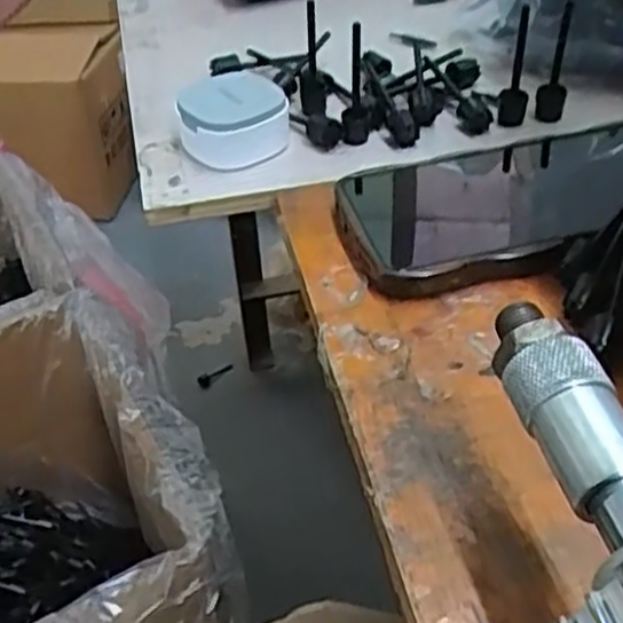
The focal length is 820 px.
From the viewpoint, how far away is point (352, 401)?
0.979 ft

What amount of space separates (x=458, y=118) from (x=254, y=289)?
2.491 feet

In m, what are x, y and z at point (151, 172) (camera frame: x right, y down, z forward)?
(-0.082, -0.071, 0.415)

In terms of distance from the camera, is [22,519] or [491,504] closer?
[491,504]

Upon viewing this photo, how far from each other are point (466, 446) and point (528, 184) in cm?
25.9

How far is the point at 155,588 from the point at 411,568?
1.036 feet

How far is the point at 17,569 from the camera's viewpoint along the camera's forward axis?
780mm

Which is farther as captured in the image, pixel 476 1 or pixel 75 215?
pixel 75 215

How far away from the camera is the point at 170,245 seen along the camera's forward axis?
137.0 centimetres

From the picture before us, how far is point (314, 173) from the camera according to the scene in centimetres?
42.2

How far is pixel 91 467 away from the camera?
830 mm

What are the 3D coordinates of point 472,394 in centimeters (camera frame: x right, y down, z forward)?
(5.7, 2.9, 29.7)

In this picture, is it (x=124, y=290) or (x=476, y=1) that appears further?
(x=124, y=290)

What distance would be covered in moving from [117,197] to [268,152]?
3.881 ft

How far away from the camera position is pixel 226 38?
54.5 cm

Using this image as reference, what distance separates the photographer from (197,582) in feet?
1.772

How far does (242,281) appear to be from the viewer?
1161 mm

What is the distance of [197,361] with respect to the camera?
1.269 metres

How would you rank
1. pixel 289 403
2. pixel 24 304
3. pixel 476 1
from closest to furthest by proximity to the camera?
pixel 476 1
pixel 24 304
pixel 289 403

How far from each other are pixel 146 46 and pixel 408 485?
0.367 metres

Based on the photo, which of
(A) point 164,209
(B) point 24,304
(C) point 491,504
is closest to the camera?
(C) point 491,504

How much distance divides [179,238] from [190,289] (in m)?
0.089

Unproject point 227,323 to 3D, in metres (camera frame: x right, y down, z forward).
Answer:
(-0.137, 0.019, 1.339)
